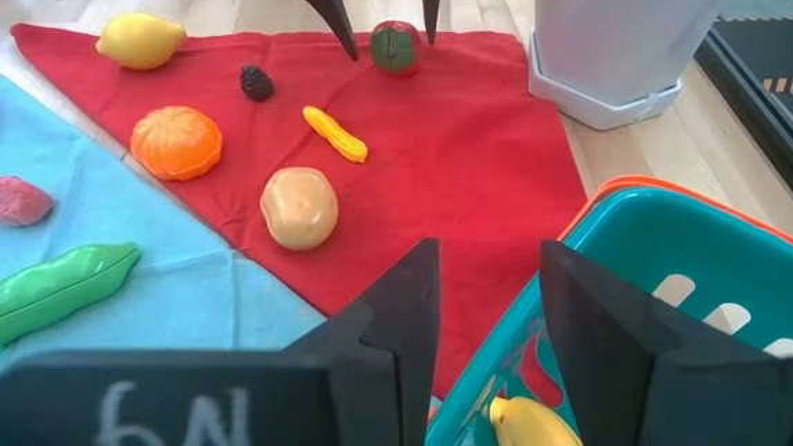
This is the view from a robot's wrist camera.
> If I put my fingers on the left side of the yellow banana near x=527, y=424, from the camera's view, are they between the yellow banana and the dark berry?
Yes.
> Turning the photo upside down by spinning it 180 degrees, on which side would the dark berry appear, right or left?
Right.
> Suppose another picture is butted against this photo's right edge. Is the yellow banana nearer that shared border than the opposite edge?
Yes.
> Suppose we store range-from-camera for the dark berry and the yellow banana. Which gets the maximum of the two ranges, the dark berry or the yellow banana?
The dark berry.
